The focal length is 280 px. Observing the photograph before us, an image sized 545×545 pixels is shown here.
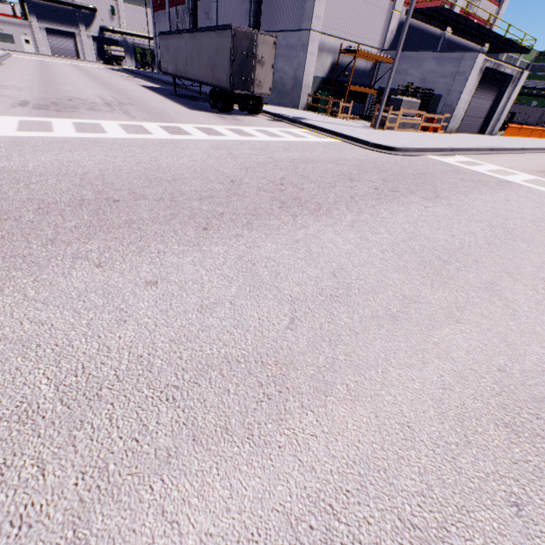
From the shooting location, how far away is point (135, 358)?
7.87 feet

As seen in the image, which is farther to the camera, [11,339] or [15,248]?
[15,248]

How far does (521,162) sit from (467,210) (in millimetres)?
13256

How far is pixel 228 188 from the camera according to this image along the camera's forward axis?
616 cm

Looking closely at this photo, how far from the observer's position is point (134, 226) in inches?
168

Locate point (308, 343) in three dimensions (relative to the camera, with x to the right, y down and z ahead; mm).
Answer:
(361, 701, 2772)

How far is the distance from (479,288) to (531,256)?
2.23 m

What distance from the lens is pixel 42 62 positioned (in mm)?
36264

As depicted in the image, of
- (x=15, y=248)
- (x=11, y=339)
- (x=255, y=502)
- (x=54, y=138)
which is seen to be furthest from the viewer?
(x=54, y=138)

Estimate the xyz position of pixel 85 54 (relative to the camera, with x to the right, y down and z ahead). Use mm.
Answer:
(-40206, -46791, 61007)

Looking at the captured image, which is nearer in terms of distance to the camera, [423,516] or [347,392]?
[423,516]

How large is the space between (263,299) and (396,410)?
66.3 inches

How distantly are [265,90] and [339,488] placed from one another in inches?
749

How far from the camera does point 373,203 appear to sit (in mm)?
6538

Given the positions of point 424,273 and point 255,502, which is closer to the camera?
point 255,502

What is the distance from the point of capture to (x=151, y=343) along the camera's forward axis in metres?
2.55

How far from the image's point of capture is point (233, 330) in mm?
2785

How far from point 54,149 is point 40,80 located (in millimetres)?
18927

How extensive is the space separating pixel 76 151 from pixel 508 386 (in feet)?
30.3

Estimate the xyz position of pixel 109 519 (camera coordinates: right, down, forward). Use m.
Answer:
(-0.90, 1.36, 1.55)

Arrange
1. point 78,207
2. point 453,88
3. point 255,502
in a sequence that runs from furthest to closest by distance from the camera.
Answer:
point 453,88 > point 78,207 > point 255,502

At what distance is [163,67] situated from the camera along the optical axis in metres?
24.9

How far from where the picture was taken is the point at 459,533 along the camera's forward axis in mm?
1677
